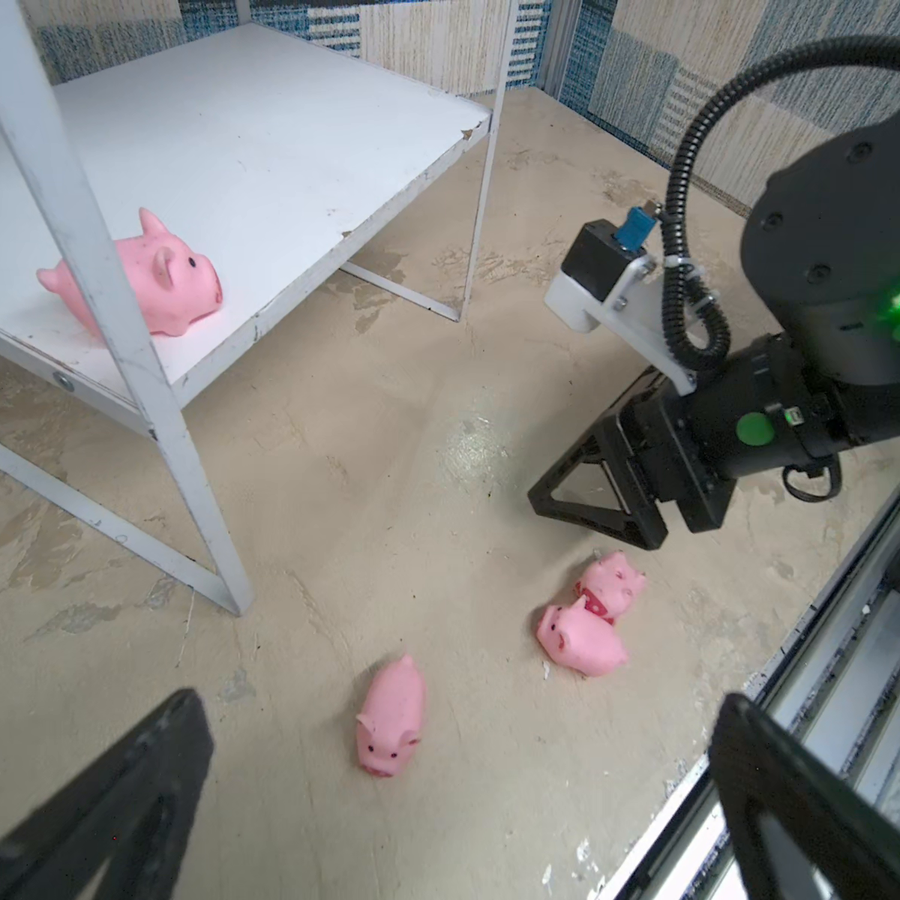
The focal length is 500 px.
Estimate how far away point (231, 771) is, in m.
0.242
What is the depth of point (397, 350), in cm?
42.5
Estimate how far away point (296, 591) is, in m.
0.297
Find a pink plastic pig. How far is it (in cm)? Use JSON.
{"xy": [391, 717], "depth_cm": 24.2}
